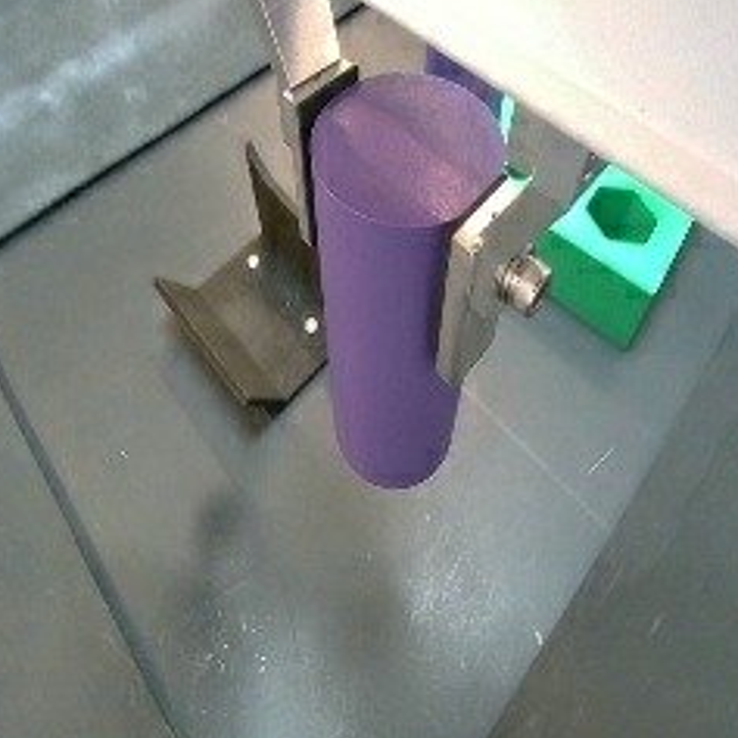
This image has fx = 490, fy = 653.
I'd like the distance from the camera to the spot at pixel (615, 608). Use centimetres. 26 cm
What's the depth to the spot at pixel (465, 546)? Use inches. 12 in
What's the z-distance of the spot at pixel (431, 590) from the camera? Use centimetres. 30 cm
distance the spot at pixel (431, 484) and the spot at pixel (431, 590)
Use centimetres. 5 cm
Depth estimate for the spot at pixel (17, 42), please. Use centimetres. 45 cm
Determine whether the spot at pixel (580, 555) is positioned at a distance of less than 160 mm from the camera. no
